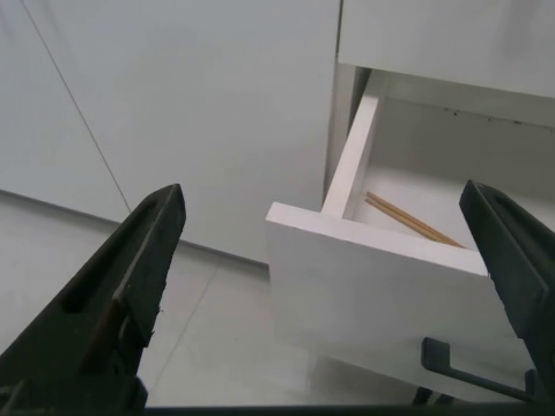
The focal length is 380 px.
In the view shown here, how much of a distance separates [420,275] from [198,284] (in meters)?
0.65

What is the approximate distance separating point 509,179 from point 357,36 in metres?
0.31

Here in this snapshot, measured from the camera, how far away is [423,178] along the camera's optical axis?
1.680ft

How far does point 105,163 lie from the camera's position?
0.65 meters

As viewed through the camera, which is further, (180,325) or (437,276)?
(180,325)

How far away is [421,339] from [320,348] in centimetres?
11.3

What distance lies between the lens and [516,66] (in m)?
0.33

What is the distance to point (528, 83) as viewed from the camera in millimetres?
334

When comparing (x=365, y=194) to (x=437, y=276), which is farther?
(x=365, y=194)

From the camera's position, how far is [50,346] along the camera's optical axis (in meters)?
0.07

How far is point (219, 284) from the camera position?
817 millimetres

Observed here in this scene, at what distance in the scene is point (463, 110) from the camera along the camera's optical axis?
58.8cm

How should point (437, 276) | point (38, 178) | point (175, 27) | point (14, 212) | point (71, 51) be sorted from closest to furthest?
point (437, 276) < point (175, 27) < point (71, 51) < point (38, 178) < point (14, 212)

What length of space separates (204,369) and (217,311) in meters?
0.11

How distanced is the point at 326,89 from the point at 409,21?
0.11 metres

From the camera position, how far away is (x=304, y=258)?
10.79 inches

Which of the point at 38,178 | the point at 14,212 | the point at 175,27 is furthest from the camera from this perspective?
the point at 14,212

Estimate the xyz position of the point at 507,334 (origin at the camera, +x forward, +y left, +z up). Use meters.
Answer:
(0.258, -0.162, -0.090)

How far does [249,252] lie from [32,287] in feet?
1.64

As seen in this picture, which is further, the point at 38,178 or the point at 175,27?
the point at 38,178

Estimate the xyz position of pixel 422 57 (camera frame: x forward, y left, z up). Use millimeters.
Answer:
(349, -136, 142)

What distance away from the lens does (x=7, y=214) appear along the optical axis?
0.96m

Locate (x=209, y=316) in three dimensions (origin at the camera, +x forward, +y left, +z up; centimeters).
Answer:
(77.7, 13.8, -22.0)
